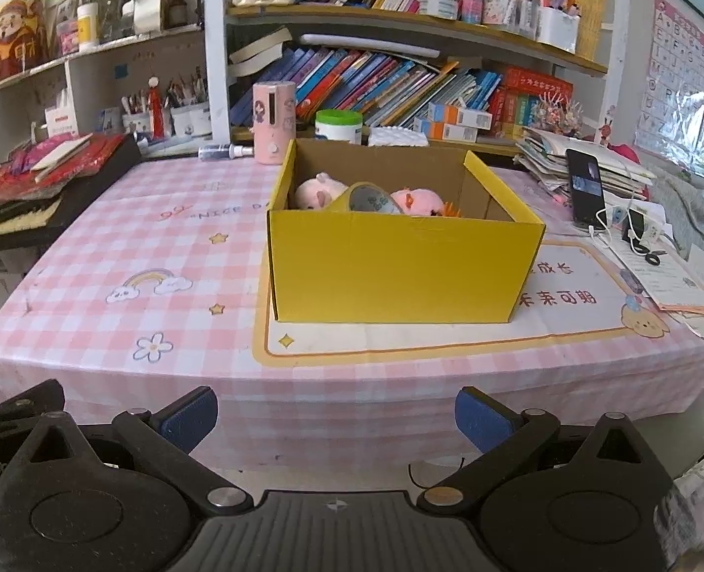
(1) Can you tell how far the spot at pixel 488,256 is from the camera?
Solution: 31.9 cm
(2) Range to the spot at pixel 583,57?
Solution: 66.9 cm
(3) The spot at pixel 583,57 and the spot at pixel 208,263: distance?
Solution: 98.1 cm
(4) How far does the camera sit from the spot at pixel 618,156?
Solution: 66.6 cm
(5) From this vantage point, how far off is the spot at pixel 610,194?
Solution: 60.7 cm
